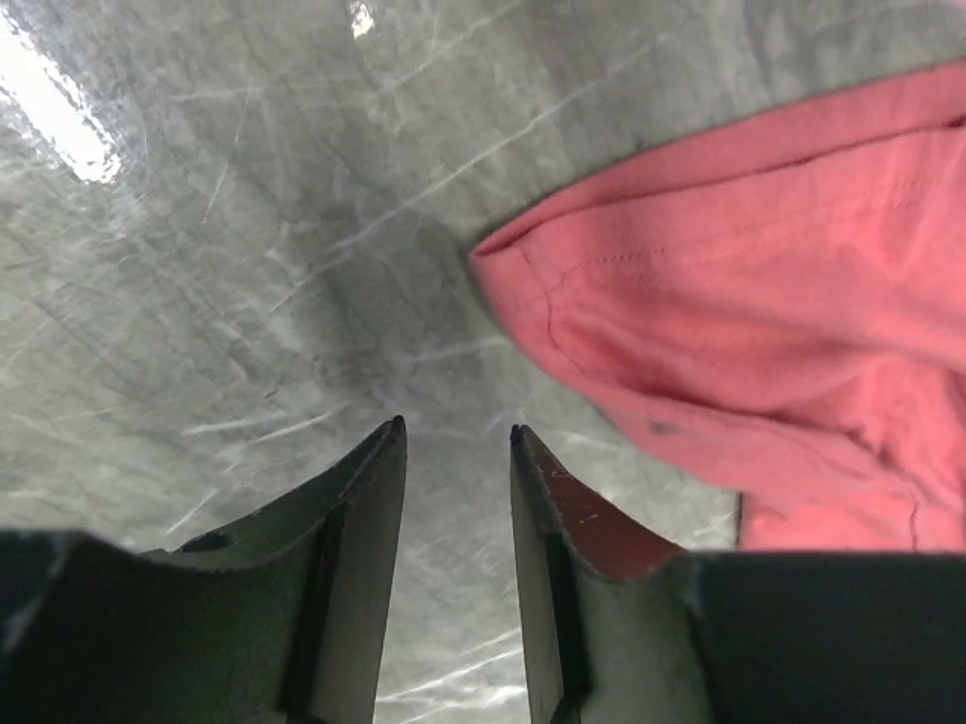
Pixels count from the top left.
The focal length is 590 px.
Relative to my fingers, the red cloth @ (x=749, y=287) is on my right.
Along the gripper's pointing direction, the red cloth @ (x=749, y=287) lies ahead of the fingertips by 0.043 meters.
